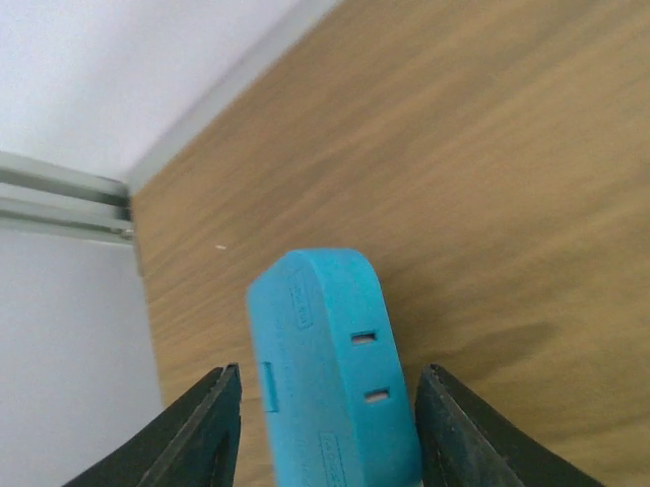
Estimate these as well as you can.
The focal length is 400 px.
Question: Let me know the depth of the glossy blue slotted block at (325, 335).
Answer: Close to 9.0 cm.

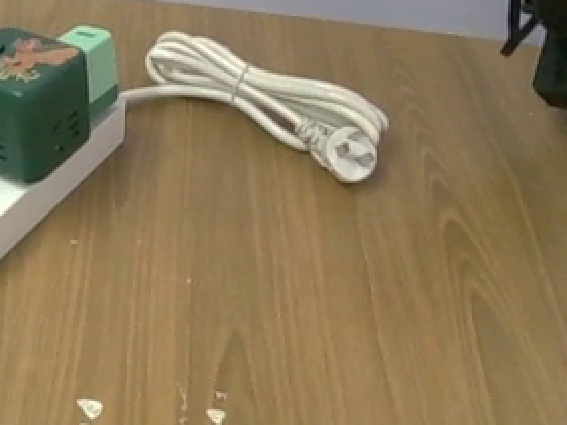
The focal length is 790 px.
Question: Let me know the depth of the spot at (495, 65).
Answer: Close to 66.3 cm.

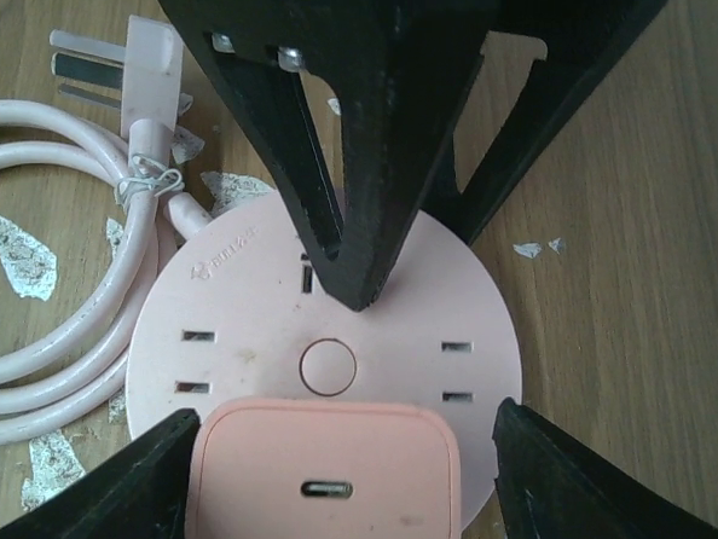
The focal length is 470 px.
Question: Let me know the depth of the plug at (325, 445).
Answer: Close to 7.2 cm.

